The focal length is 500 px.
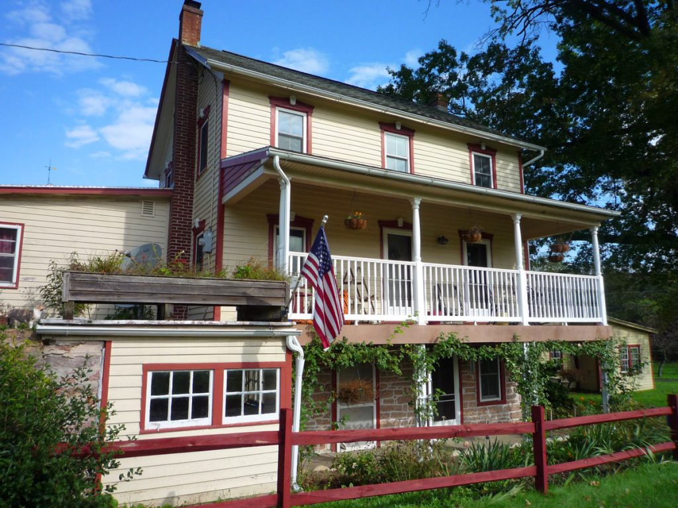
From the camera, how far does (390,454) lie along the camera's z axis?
742 centimetres

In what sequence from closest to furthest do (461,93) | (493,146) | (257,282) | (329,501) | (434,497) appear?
(329,501), (434,497), (257,282), (493,146), (461,93)

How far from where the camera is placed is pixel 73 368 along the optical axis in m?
5.97

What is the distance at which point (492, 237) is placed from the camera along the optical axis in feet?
46.4

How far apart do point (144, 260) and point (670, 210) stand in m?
20.7

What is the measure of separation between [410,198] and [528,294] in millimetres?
3598

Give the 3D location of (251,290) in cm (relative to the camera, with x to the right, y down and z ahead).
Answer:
(-124, 52, 714)

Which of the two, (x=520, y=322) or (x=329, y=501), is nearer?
(x=329, y=501)

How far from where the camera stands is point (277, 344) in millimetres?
7422

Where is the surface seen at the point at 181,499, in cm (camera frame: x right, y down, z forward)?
(-201, 313, 641)

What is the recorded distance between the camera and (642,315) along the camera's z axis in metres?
37.2

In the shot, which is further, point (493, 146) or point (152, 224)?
point (493, 146)

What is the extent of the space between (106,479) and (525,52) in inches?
930

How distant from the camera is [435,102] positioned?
18.1 meters

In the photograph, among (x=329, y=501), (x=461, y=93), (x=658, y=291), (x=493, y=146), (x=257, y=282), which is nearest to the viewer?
(x=329, y=501)

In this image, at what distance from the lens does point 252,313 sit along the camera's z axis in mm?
7832

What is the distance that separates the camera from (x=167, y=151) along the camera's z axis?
15516mm

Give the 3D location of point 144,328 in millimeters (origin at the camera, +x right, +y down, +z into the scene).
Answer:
(-2505, 960, 6473)

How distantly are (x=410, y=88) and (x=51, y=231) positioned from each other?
22.4 m

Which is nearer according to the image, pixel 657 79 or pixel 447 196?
pixel 447 196

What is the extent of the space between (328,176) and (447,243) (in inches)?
209

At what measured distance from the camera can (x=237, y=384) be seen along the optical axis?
23.3 feet

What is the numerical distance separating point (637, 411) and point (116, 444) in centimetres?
674
